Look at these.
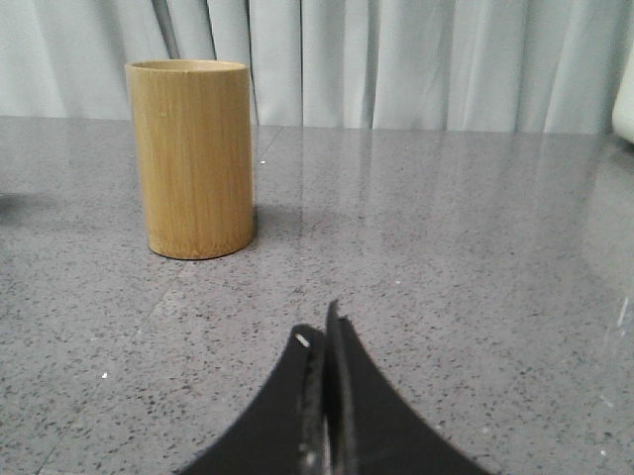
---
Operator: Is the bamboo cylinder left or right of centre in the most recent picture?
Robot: left
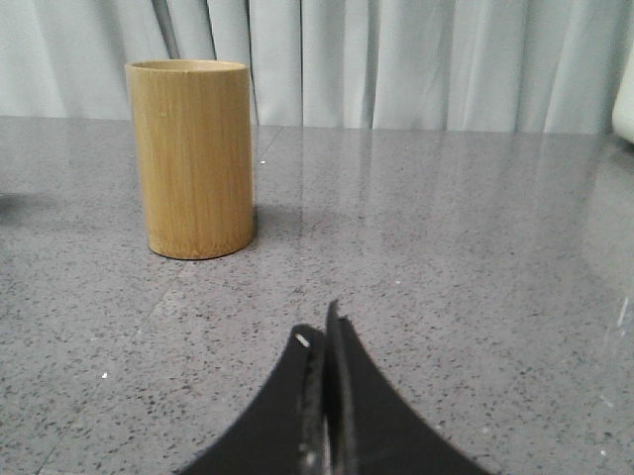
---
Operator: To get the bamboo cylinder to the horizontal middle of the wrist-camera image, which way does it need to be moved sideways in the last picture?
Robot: right
